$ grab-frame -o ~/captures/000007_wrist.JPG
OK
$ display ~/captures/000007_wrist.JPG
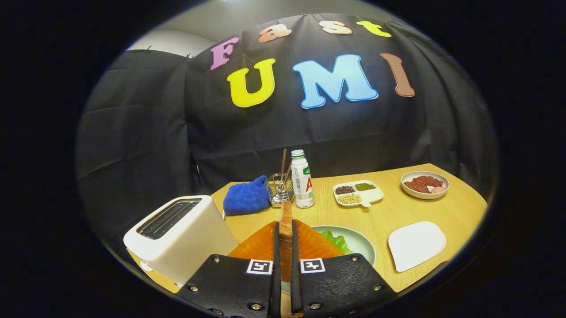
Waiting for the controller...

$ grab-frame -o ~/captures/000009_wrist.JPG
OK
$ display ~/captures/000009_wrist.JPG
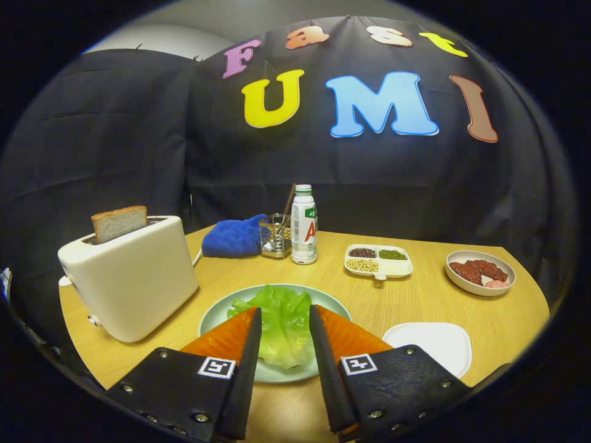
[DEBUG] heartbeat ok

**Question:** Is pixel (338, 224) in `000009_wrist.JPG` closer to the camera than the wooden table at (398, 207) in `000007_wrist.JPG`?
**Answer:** no

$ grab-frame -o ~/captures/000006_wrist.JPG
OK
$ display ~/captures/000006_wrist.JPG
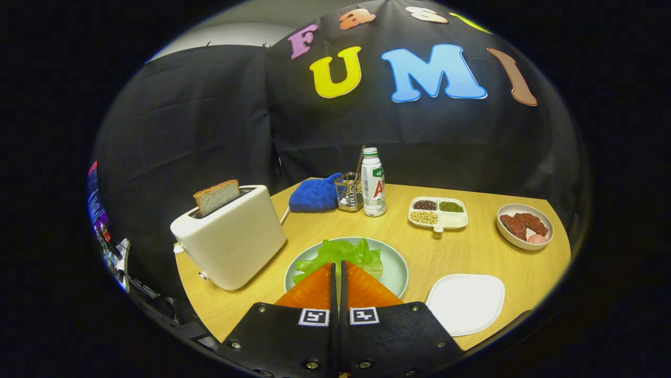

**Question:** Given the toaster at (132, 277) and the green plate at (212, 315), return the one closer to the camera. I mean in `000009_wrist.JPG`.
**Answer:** toaster

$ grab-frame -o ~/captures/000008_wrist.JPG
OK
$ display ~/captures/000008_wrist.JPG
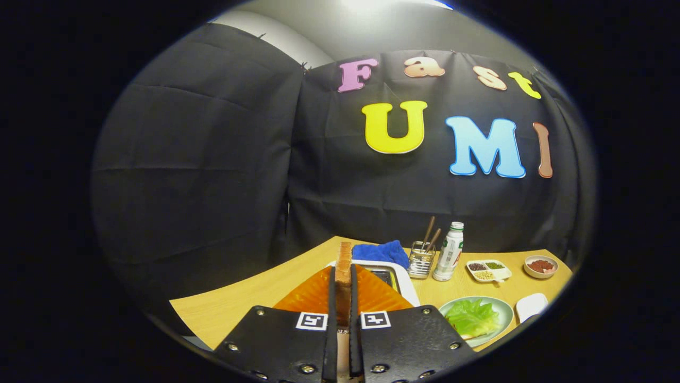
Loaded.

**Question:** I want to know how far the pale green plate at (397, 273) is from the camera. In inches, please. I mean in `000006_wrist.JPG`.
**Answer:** 9.8

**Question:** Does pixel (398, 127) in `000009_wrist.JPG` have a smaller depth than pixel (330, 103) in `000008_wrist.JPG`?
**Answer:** yes

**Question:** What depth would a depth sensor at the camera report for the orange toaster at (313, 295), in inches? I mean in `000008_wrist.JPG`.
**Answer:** 3.6

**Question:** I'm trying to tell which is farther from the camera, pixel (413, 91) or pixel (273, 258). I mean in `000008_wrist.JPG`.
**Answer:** pixel (273, 258)

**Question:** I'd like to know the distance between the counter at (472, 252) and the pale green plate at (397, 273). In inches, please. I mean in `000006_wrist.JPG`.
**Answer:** 7.0

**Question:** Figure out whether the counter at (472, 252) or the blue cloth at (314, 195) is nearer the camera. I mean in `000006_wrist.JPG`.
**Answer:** counter

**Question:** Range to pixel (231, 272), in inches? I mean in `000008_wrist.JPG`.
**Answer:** 26.9

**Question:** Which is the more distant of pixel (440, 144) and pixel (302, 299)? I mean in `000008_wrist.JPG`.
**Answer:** pixel (440, 144)

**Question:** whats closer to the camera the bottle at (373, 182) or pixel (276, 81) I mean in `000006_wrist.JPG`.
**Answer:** bottle at (373, 182)

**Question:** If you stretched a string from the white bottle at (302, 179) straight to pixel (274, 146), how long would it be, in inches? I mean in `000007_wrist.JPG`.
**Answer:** 13.4

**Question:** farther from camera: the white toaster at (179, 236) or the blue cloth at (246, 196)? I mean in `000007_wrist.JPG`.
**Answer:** blue cloth

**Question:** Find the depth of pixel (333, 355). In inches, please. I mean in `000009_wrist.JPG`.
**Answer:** 2.9

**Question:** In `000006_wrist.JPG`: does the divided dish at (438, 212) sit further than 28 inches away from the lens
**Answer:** no

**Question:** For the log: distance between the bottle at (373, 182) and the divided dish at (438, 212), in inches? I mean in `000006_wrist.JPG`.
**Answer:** 7.9

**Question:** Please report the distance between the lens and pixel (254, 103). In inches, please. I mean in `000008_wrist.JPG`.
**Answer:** 26.8

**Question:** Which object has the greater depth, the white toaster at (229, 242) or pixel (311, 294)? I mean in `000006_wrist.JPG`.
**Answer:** white toaster at (229, 242)

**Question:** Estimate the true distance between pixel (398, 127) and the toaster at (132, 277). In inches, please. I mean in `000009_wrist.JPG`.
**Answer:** 29.3

